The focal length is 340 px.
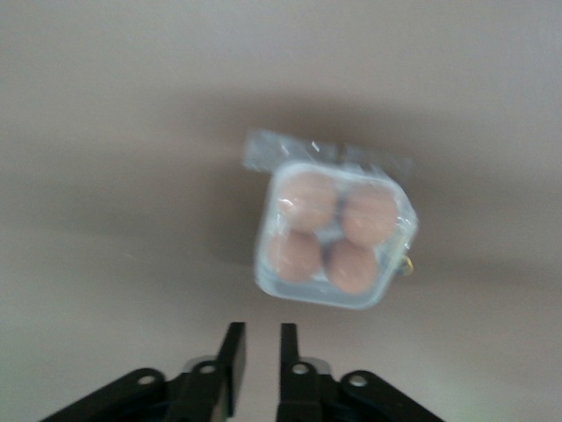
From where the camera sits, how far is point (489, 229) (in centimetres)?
31.1

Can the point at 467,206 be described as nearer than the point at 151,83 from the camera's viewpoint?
No

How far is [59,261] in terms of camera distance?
305mm

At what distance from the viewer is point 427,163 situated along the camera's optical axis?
0.277 meters

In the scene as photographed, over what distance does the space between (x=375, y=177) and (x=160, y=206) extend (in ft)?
0.576

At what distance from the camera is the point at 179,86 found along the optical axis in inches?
9.49

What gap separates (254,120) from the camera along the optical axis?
255mm

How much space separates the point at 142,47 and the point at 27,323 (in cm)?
29.2

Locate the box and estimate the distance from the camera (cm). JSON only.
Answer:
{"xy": [273, 277], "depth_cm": 27.1}

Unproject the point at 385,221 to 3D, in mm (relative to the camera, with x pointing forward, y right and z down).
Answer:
(241, 72, 5)

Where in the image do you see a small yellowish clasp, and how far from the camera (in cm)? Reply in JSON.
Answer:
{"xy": [407, 264], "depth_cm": 32.3}

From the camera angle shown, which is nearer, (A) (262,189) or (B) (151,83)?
(B) (151,83)

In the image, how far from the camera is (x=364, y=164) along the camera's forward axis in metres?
0.269

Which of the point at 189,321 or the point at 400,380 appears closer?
the point at 189,321

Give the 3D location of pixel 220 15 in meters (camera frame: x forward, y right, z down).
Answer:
(0.222, -0.041, -0.131)

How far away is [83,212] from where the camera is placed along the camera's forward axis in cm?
28.3

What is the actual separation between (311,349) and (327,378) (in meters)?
0.269

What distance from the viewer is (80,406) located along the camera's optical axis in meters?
0.097

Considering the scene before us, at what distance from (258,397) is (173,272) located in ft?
0.671
